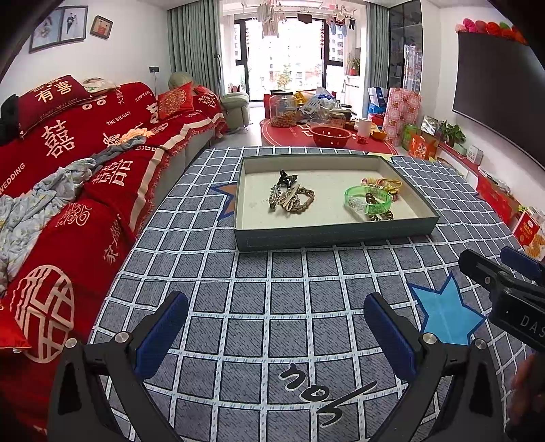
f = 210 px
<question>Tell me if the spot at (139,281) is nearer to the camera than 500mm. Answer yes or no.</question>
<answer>Yes.</answer>
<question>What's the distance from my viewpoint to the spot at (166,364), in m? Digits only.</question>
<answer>0.146</answer>
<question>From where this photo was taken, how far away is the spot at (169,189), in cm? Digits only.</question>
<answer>114.4</answer>
